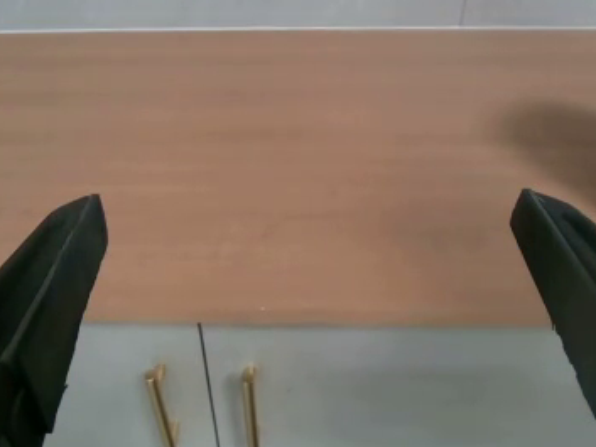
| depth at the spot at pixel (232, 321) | 400mm |
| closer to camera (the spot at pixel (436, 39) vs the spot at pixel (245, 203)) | The spot at pixel (245, 203) |
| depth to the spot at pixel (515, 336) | 435mm |
